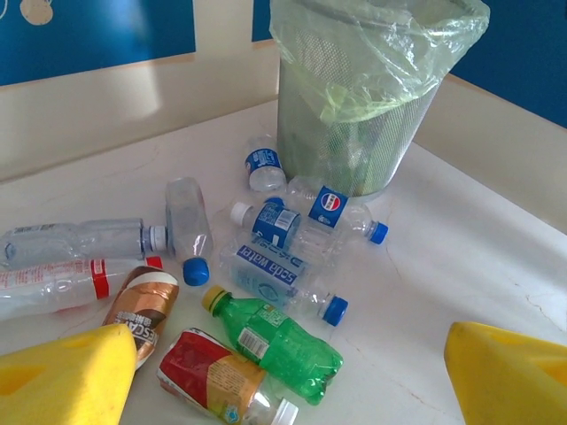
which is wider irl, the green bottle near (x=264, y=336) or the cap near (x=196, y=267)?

the green bottle

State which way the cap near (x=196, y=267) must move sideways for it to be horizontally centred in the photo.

right

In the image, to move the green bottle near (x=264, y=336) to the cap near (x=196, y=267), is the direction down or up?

up

